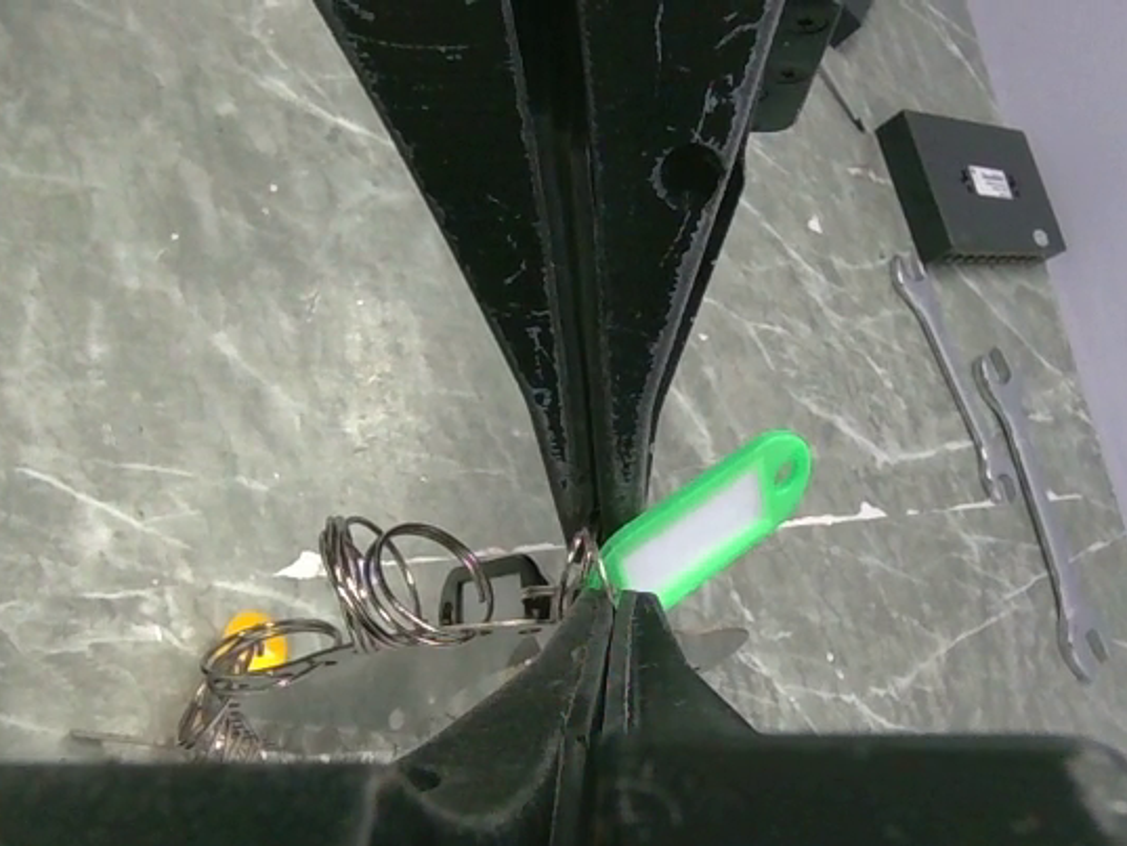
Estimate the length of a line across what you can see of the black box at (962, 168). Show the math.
Physical span ≈ 10.4 cm
Endpoints: (945, 118), (995, 259)
Apparent span = sqrt((995 - 945)^2 + (259 - 118)^2) = 150 px
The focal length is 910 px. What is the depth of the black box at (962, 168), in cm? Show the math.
Depth = focal length * physical span / apparent span = 910 * 10.4 / 150 = 63.1 cm
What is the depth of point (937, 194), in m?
0.593
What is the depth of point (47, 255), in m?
0.295
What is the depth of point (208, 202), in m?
0.331
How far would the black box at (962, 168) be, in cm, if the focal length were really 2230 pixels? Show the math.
Depth = focal length * physical span / apparent span = 2230 * 10.4 / 150 = 154.6 cm
